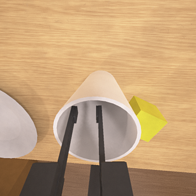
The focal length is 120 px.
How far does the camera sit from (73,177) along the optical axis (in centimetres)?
148.8

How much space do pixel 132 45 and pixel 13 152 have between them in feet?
1.132

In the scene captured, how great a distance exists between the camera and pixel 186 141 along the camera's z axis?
0.254 metres

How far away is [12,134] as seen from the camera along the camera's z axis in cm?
26.9

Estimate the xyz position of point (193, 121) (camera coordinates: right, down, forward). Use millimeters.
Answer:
(184, 45, 229)

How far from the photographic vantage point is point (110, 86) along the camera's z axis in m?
0.117

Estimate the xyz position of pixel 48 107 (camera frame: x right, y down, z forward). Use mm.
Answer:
(-98, 18, 232)

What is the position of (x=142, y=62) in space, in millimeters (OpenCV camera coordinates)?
(68, -55, 182)

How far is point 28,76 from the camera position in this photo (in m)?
0.204

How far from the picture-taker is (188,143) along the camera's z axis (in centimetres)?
25.6

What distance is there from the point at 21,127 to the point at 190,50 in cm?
33.8

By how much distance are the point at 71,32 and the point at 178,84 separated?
187mm

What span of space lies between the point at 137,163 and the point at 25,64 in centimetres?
33.1

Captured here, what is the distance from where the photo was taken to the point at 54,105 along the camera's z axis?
0.750 feet

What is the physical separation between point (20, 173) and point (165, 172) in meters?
1.500

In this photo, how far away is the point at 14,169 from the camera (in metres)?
1.099

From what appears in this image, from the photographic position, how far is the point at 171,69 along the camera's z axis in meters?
0.185
